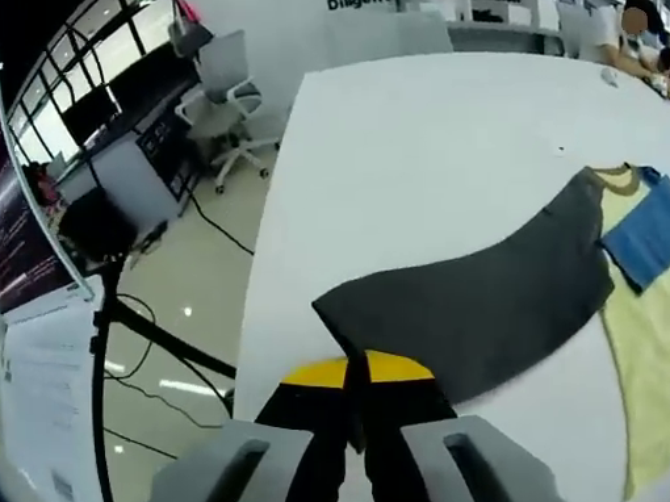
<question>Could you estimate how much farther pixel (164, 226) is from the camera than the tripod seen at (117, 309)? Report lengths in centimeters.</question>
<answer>143.6 centimetres</answer>
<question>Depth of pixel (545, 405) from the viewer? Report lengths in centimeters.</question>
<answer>15.8 centimetres</answer>
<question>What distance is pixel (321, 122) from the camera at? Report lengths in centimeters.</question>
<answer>51.5 centimetres</answer>
